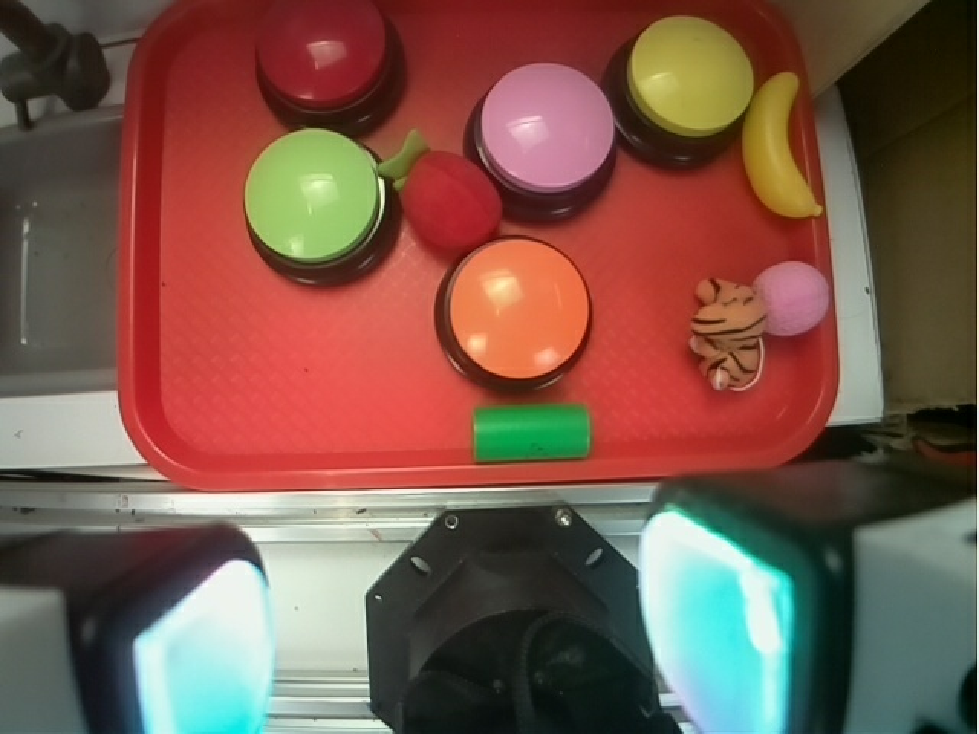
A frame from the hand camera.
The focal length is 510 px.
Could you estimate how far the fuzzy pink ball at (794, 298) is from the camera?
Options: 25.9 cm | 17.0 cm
25.9 cm
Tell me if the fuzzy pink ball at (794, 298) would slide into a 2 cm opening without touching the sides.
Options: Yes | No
No
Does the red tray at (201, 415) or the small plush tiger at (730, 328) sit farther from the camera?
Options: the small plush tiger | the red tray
the red tray
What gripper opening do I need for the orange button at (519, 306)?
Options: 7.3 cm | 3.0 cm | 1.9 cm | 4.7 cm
7.3 cm
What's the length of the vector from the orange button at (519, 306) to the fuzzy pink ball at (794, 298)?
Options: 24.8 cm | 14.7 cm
14.7 cm
